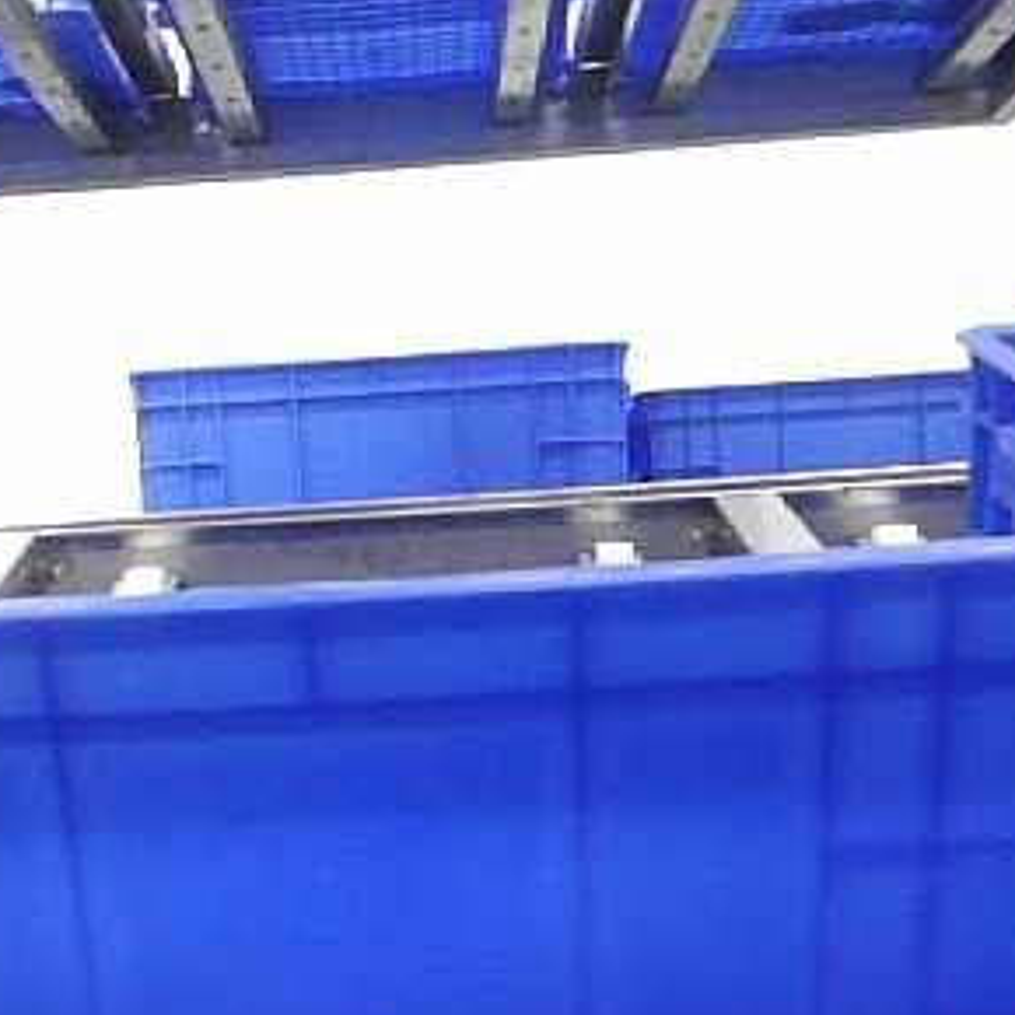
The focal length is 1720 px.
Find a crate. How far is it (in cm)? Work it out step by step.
Location: (530, 418)
Opposite edges: (141, 443), (623, 412)
Span in the image = √((623 - 141)² + (443 - 412)²) = 483 px
Actual span ≈ 42.3 cm
Depth = focal length × actual span / span in the image = 1720 × 42.3 / 483 = 150.6 cm
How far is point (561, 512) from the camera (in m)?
1.126
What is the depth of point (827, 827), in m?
0.460
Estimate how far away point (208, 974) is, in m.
0.482
